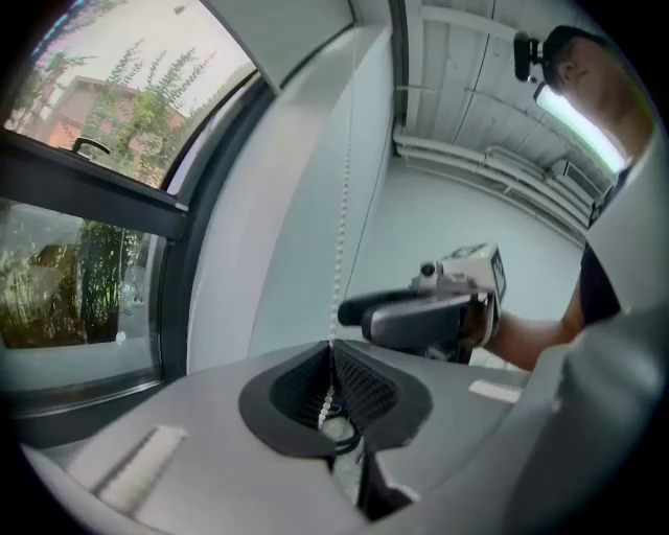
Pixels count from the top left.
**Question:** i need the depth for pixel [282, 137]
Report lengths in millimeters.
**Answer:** about 283 mm

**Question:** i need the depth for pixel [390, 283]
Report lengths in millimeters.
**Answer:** about 1613 mm

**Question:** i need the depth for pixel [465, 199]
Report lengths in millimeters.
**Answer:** about 1473 mm

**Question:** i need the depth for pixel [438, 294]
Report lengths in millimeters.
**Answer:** about 138 mm

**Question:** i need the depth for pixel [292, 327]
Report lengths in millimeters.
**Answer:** about 402 mm

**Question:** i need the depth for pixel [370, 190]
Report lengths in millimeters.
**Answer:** about 881 mm

